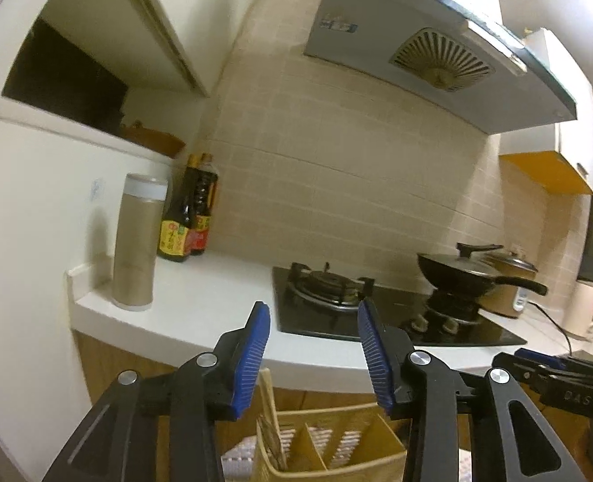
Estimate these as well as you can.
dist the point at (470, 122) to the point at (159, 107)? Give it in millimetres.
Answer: About 1238 millimeters, straight-line.
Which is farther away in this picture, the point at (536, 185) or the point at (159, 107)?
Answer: The point at (536, 185) is further.
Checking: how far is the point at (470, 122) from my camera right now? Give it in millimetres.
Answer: Roughly 929 millimeters from the viewpoint.
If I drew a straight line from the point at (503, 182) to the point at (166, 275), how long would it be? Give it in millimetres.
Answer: Straight line: 1378 millimeters.
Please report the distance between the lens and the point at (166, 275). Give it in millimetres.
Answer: The depth is 541 millimeters.
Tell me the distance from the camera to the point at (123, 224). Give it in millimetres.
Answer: Approximately 337 millimeters.
